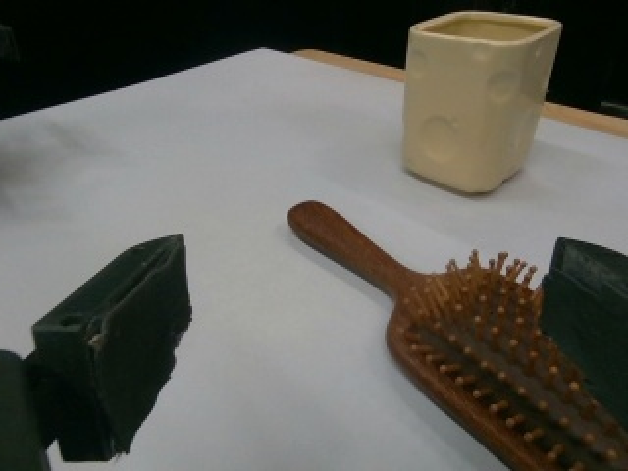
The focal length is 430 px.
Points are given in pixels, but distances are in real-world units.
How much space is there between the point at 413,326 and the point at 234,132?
0.985 feet

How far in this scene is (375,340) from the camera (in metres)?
0.22

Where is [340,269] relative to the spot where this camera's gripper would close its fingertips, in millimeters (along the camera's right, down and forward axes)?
(6, 15, 150)

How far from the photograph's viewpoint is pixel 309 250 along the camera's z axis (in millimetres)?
279

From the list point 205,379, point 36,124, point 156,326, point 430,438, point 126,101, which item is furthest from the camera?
point 126,101

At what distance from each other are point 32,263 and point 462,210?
297mm

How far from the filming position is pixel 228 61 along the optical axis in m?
0.63

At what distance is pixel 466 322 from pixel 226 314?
5.00 inches

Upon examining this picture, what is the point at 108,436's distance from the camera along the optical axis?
0.07 m

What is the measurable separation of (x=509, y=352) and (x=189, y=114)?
414 mm

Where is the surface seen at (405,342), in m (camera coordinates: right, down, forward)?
(0.043, 0.050, 0.200)

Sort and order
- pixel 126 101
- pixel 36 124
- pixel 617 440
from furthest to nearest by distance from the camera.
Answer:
1. pixel 126 101
2. pixel 36 124
3. pixel 617 440

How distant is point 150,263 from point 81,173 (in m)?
0.36

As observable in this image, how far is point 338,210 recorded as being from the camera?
0.31 meters

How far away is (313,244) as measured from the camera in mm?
274

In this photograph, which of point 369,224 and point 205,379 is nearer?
point 205,379

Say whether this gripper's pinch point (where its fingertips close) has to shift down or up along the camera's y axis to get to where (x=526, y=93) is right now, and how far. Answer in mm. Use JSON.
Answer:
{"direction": "up", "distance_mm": 100}

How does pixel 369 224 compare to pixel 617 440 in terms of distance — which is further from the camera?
pixel 369 224

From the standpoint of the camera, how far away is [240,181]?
35.4 centimetres

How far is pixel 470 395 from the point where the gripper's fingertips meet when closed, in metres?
0.10

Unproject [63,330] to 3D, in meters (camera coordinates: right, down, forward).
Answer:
(-0.035, 0.013, 0.060)

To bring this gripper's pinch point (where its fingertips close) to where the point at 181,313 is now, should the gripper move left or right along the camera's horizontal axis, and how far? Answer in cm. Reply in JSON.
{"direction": "left", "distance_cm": 3.7}

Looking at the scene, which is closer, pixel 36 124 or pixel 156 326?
pixel 156 326

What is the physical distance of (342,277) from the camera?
0.26 meters

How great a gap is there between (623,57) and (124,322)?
194.1 cm

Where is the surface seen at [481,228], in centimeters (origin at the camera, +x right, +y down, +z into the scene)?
(11.3, -0.5, 28.6)

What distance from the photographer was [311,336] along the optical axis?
223 mm
